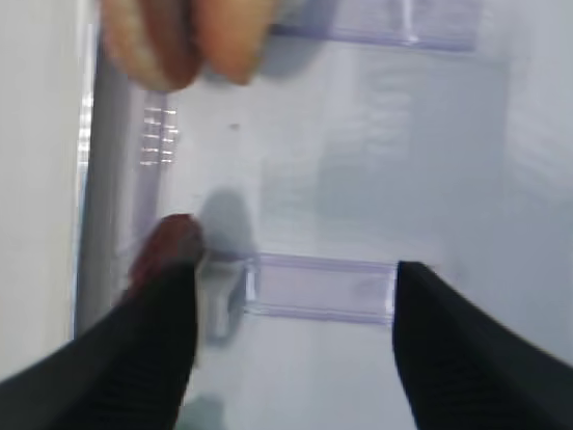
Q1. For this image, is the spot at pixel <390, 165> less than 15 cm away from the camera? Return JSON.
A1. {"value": false}

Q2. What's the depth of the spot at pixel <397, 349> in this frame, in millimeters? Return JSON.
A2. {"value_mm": 119}

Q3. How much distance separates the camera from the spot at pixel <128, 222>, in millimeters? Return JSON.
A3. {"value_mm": 273}

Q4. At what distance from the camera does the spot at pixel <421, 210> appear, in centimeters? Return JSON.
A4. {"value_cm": 26.7}

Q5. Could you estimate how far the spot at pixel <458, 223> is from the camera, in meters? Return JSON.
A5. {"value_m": 0.268}

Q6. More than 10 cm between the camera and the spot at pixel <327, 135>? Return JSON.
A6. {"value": true}

